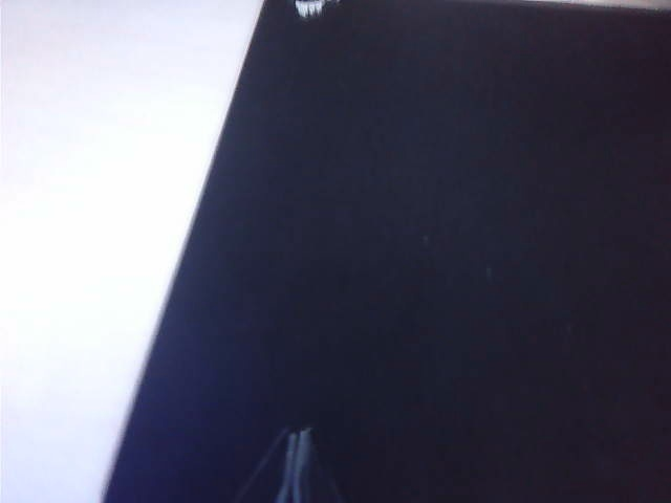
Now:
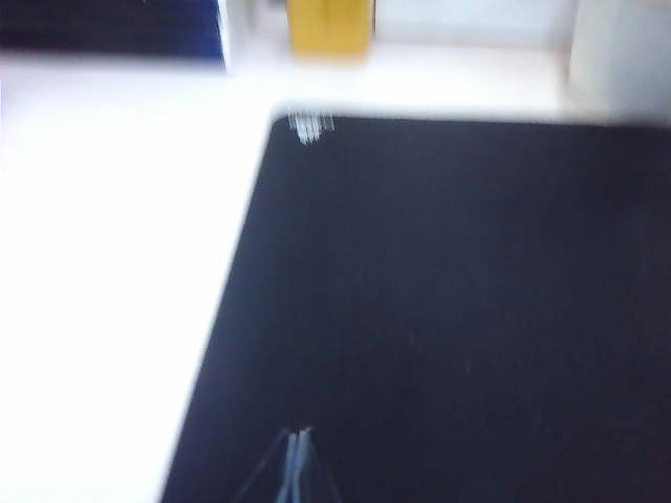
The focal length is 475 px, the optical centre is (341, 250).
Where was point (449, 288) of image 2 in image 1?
[468, 185]
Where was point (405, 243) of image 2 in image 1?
[419, 134]
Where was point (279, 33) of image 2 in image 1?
out of view
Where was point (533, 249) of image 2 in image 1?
[566, 146]
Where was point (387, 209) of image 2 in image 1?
[399, 94]
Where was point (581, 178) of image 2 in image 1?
[624, 70]
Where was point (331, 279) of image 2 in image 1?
[332, 170]
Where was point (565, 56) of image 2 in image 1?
out of view
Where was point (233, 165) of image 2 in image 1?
[219, 38]
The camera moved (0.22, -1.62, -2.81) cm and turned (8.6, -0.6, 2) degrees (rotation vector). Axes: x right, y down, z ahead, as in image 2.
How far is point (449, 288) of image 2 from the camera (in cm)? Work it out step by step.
In image 1: (468, 185)
Lens distortion: small
With the camera's turn undone = (468, 185) rotated by (-8.6, 0.6, -2) degrees = (471, 252)
Parallax in y = 252 - 288 = -36 px
Pixels from centre = 252 - 250 = 2 px
Depth = (focal length · move down - pixels from centre · move ahead) / parallax = (475 · (-1.62) - 2 · (-2.81)) / (-36) = (-769.5 - (-5.62)) / (-36) = -763.88 / (-36) = 21.2 cm
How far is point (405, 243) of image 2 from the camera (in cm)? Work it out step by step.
In image 1: (419, 134)
Lens distortion: small
With the camera's turn undone = (419, 134) rotated by (-8.6, 0.6, -2) degrees = (419, 205)
Parallax in y = 205 - 243 = -38 px
Pixels from centre = 205 - 250 = -45 px
Depth = (focal length · move down - pixels from centre · move ahead) / parallax = (475 · (-1.62) - (-45) · (-2.81)) / (-38) = (-769.5 - 126.45) / (-38) = -895.95 / (-38) = 23.6 cm
